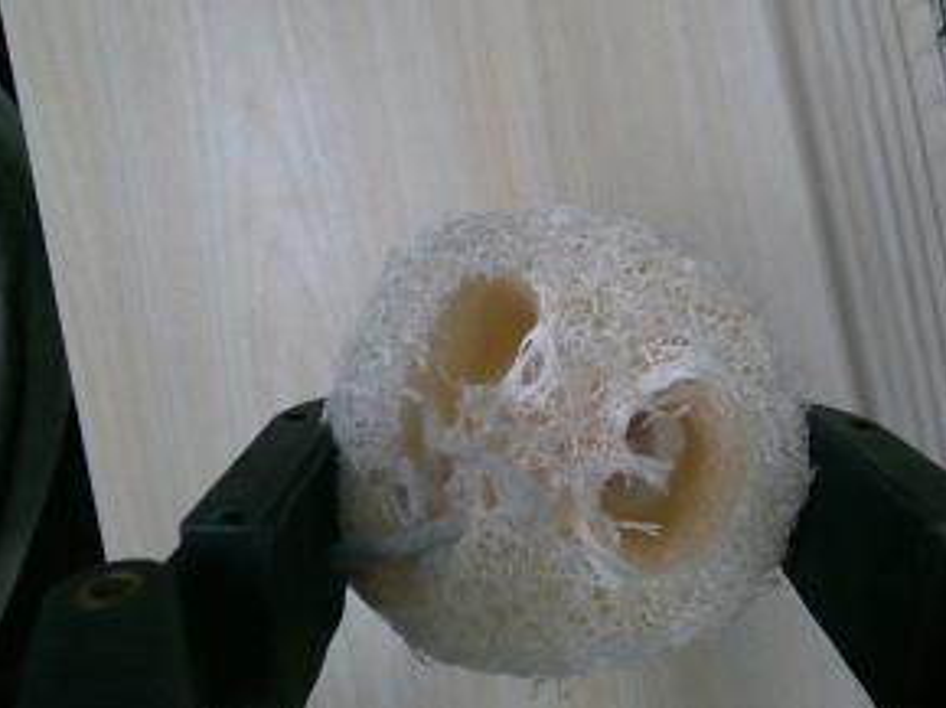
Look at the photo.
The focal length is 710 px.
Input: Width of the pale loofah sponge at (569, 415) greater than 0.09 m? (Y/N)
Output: N
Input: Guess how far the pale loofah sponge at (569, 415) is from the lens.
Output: approx. 2.9 in
